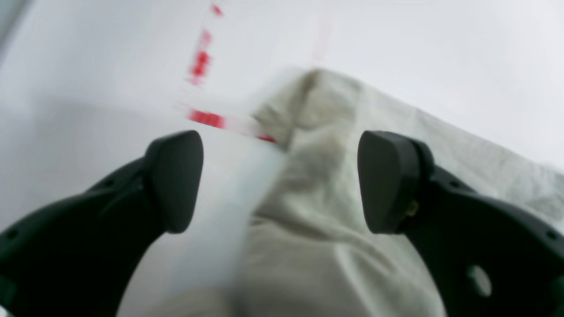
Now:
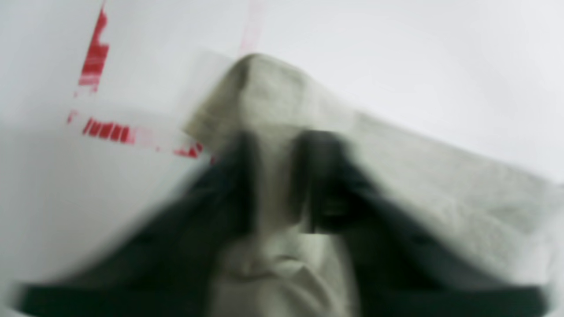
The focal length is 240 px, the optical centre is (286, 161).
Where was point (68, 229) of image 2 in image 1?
hidden
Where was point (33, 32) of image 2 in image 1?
[151, 39]
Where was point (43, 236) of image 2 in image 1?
hidden
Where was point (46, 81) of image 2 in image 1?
[159, 77]
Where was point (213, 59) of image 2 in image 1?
[288, 70]
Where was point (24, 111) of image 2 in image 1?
[142, 99]
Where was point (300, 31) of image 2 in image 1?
[359, 52]
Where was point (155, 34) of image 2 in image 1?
[244, 47]
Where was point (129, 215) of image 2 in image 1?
[217, 187]
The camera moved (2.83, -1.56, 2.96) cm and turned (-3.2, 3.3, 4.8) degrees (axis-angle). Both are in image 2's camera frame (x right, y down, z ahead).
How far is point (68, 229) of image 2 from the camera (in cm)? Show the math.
Match in image 1: hidden, so can't triangulate
Depth by eye ≈ 11.8 cm
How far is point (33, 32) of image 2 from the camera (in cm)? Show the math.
Match in image 1: (151, 39)
Lens distortion: too large to triangulate
Depth by eye ≈ 13.1 cm
